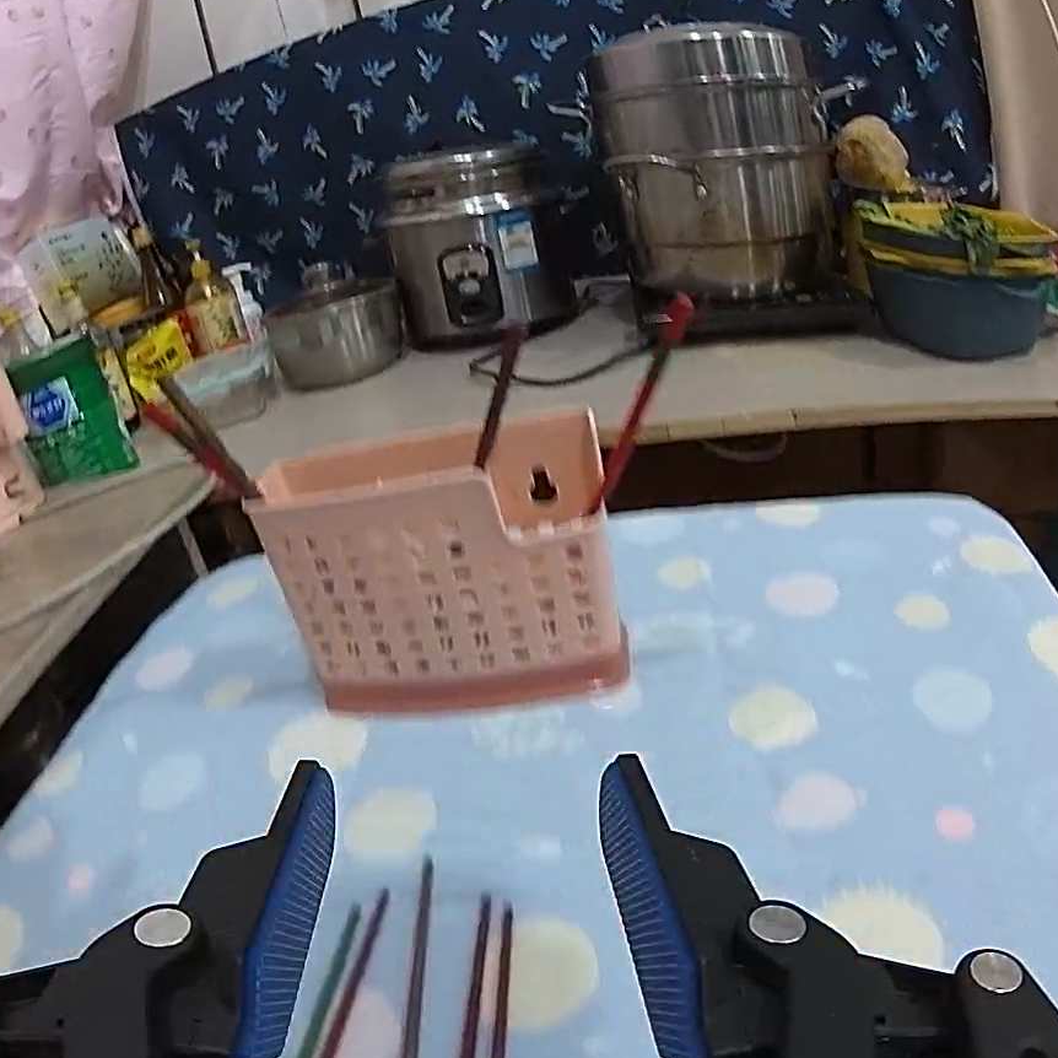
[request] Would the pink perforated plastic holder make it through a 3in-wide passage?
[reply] no
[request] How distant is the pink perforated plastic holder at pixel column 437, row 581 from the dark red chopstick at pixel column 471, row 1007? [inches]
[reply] approx. 8.2in
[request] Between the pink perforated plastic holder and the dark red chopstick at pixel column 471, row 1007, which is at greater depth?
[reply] the pink perforated plastic holder
